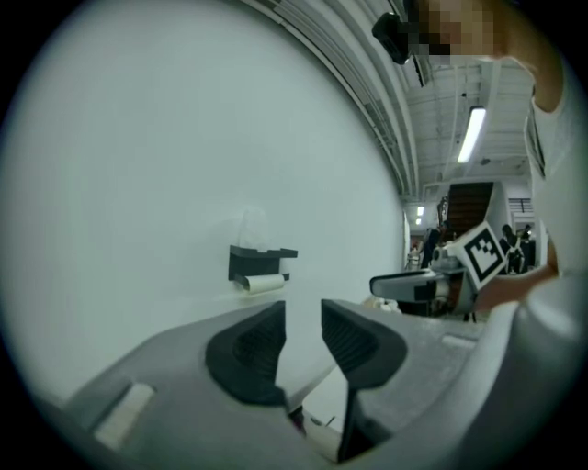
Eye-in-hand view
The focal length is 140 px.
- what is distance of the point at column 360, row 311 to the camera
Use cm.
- 8.4 centimeters.
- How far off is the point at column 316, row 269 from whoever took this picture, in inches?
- 22.3 inches.
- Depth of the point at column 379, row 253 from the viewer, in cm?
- 131.3 centimeters.
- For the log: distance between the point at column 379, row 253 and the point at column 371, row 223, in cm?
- 42.2 centimeters.
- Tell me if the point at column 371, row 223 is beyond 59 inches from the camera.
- No.
